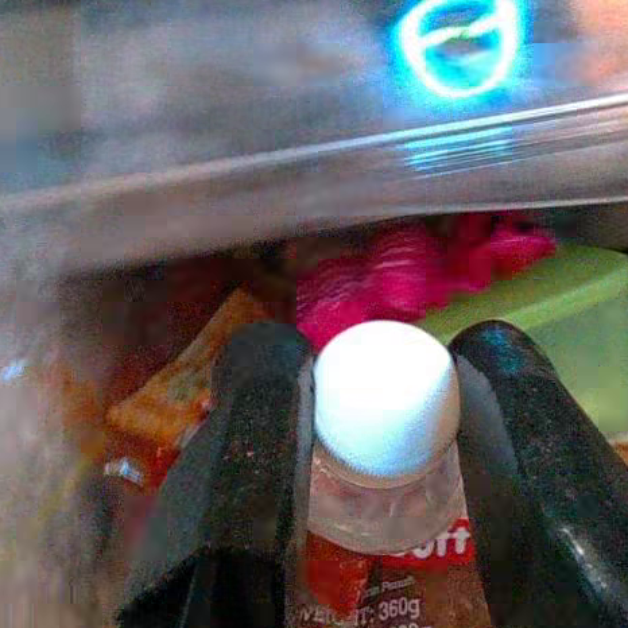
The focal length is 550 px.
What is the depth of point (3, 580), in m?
0.14
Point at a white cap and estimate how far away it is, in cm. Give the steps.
Location: (386, 376)
Edge pixels: (384, 321), (389, 485)
Size in pixels = √((389 − 384)² + (485 − 321)²) = 164 px
Real size ≈ 2.8 cm
Depth = focal length × real size / size in pixels = 550 × 2.8 / 164 = 9.4 cm
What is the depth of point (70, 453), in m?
0.18
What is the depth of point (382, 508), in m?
0.10
